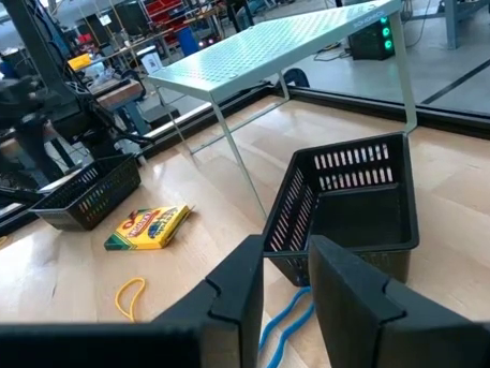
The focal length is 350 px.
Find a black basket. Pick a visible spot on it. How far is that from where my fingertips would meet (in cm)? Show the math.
Where the fingertips would meet: pixel (290, 251), depth ≈ 10.9 cm
Black basket: pixel (80, 203), depth ≈ 51.1 cm
Ahead = object depth - fingertip depth = 51.1 - 10.9 = 40.2 cm
Right of the fingertips ≈ -27.0 cm
Down from the fingertips ≈ -0.2 cm
Total distance = √(ahead² + right² + down²) = √(40.2² + (-27.0)² + (-0.2)²) = 48.4 cm
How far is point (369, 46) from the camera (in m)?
3.393
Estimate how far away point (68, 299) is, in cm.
39.5
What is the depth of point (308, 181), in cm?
37.2
